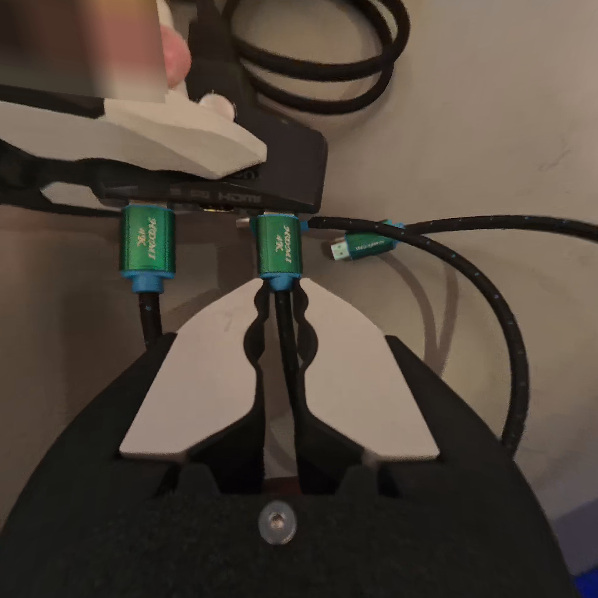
From where the picture was taken, the grey table at 515,132 is about 22.7 centimetres away.
Out of the loose plug at 361,246 and the point at 260,171, closest to the camera is the point at 260,171.
In this image, the depth of the point at 352,199 is roughly 20.8 centimetres.
